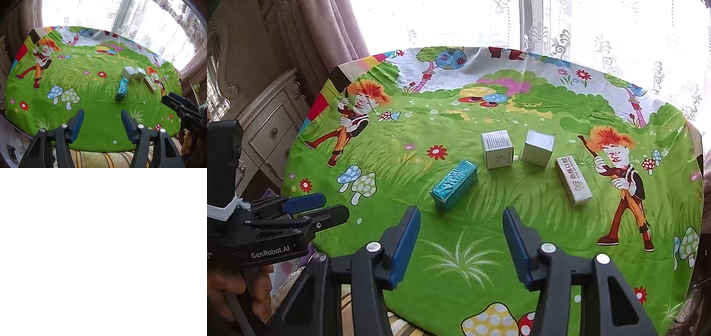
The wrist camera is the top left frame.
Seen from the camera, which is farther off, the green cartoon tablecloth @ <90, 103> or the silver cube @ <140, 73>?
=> silver cube
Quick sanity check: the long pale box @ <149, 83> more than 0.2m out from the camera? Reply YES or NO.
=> YES
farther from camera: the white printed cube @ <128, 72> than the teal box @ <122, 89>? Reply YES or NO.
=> YES
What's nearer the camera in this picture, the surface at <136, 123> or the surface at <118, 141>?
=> surface at <136, 123>
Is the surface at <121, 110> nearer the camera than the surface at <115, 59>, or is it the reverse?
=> surface at <121, 110>
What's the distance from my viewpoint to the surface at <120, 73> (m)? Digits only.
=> 0.323
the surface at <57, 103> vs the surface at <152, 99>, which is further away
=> surface at <152, 99>
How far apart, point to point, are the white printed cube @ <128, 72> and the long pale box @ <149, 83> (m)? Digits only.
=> 0.131
